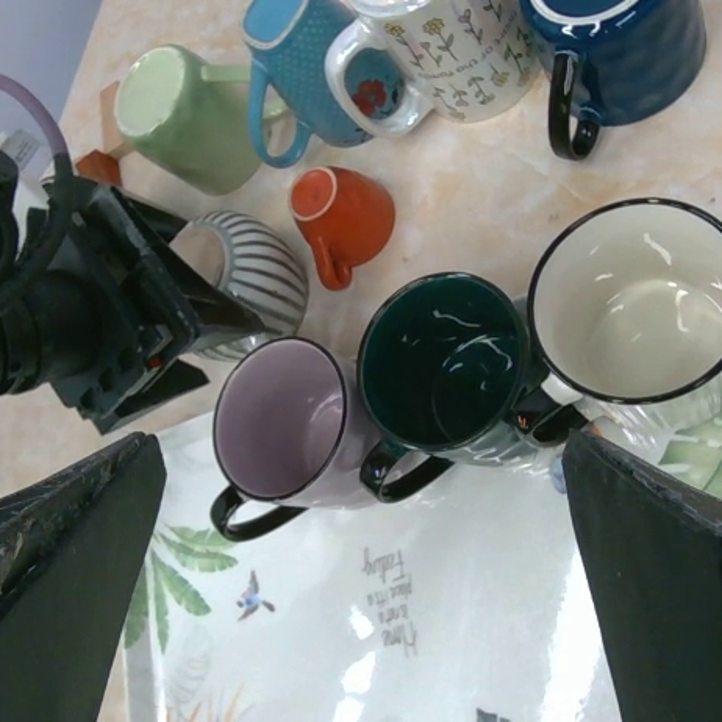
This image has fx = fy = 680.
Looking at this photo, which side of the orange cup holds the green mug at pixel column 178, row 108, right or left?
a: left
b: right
a
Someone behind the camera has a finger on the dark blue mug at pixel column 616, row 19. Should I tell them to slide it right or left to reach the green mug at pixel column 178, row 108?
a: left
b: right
a
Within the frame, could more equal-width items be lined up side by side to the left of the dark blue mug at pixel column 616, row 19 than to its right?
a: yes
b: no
a
